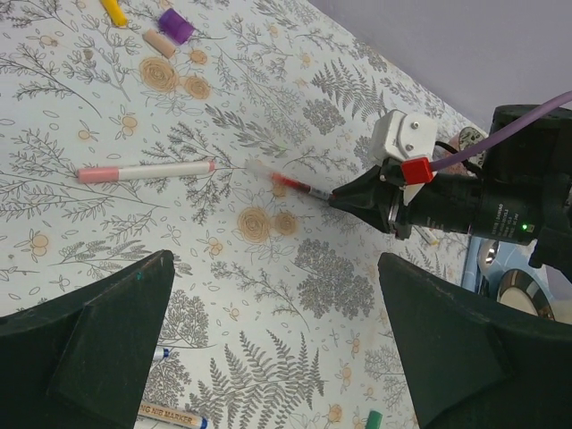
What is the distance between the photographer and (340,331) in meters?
0.404

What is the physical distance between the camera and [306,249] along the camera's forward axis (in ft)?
1.328

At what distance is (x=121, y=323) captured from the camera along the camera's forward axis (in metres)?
0.102

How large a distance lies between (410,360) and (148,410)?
0.237m

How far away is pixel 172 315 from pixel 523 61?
2.253ft

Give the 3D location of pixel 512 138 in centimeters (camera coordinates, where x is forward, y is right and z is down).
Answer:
(27.8, 18.8, -6.4)

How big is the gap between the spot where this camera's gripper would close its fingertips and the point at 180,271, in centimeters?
19.4

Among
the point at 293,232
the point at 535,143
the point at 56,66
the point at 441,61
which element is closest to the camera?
the point at 535,143

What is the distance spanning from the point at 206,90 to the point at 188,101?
2.8 centimetres

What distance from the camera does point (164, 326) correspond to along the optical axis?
0.985 feet

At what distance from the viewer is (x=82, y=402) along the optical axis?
82mm

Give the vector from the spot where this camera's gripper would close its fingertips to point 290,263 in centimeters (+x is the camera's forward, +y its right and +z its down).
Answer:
(24.0, 1.5, 3.2)

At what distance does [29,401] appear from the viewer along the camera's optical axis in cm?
6.6

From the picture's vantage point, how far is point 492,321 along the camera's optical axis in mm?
77

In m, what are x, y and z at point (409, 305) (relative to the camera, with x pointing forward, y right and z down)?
(0.116, 0.043, 0.029)

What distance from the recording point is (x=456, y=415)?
0.283ft

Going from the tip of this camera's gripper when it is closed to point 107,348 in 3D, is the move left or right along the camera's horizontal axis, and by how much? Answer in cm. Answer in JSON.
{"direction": "left", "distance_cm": 4.5}

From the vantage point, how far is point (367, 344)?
0.423 metres

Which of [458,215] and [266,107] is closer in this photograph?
[458,215]

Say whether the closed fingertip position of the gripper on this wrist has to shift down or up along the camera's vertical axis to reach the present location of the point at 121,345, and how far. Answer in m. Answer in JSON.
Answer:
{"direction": "down", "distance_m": 0.020}

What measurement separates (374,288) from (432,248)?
0.153m

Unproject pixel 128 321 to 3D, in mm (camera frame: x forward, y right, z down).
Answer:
(106, -46, 32)

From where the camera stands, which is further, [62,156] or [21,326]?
[62,156]

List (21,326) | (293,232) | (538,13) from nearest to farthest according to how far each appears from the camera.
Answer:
(21,326) → (293,232) → (538,13)

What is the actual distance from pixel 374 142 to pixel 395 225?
0.368ft

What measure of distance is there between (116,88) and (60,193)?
115mm

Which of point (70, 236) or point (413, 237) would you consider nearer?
point (70, 236)
